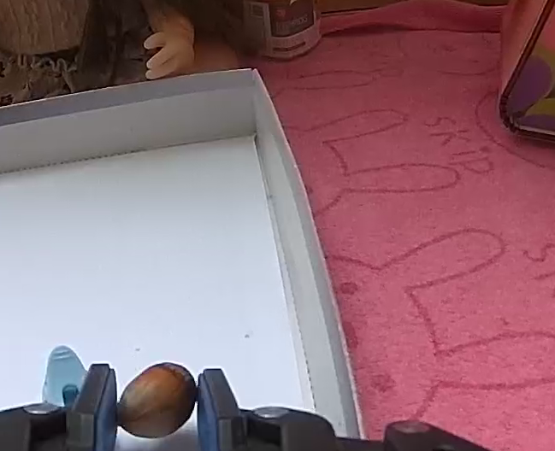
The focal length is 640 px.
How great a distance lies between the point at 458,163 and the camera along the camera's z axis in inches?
11.02

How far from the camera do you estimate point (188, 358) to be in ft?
0.645

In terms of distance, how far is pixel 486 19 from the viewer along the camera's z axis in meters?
0.395

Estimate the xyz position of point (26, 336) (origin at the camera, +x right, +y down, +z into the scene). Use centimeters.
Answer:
(-8.6, 3.9, 20.6)

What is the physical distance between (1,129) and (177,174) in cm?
9.1

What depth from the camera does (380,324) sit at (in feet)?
0.678

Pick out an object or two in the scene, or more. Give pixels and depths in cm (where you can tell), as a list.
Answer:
- light blue clip [65, 372]
- small brown nut [159, 408]: 13.6 cm

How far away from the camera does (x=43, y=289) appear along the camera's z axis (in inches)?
8.86

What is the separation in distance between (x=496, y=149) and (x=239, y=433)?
22.8 cm

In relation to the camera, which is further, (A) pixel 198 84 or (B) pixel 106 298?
(A) pixel 198 84

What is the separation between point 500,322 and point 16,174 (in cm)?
22.7

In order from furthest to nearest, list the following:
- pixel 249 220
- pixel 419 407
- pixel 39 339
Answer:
pixel 249 220
pixel 39 339
pixel 419 407

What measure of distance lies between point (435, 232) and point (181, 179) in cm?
11.1

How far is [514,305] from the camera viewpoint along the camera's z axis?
0.685 ft

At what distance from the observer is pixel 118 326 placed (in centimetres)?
20.8

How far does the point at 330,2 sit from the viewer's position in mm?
413

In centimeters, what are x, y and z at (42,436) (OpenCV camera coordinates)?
(-3.5, 3.3, 9.0)

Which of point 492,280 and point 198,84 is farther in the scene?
point 198,84
